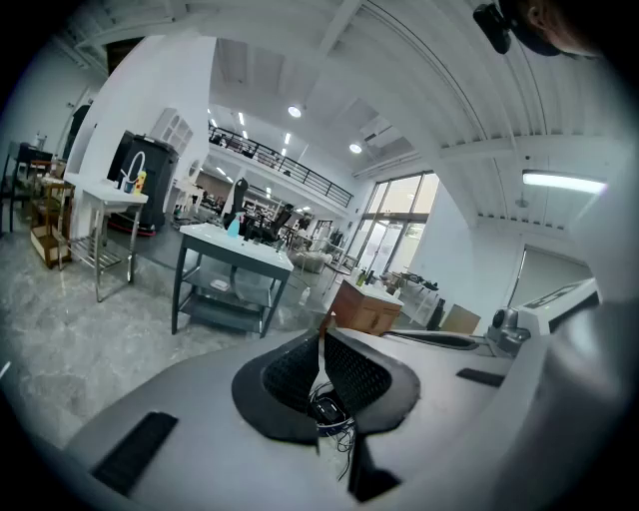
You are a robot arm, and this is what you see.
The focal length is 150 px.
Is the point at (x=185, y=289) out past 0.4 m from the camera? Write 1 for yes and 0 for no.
1
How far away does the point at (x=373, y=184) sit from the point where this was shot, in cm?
642.3 cm
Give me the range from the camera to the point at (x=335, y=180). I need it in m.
7.001 m
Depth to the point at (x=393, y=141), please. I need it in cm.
429.7 cm
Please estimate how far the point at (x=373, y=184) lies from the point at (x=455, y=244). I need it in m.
4.851 m
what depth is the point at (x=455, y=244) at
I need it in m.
2.695 m
